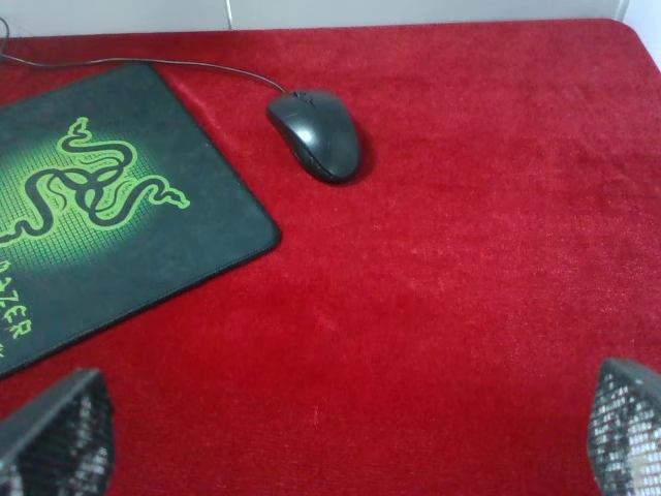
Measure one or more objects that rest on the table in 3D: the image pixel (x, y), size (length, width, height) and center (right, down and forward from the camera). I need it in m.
- black computer mouse: [319, 130]; [0.093, 0.054, 0.036]; [-0.010, -0.093, 0.519] m

